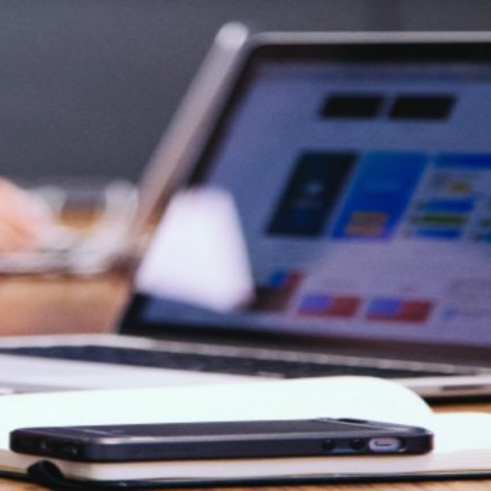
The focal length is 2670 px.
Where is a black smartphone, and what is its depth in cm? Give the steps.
Pixel: (222, 440)
Edge pixels: (12, 444), (430, 437)
Span in the image = √((430 - 12)² + (444 - 437)²) = 418 px
Physical span ≈ 12.5 cm
Distance = focal length × physical span / span in the image = 2670 × 12.5 / 418 = 79.8 cm
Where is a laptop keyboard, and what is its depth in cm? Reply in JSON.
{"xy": [207, 360], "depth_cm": 108.0}
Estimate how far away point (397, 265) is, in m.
1.11
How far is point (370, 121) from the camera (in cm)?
115.6
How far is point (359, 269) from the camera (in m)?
1.13
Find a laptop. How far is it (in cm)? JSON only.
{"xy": [376, 222], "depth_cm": 113.1}
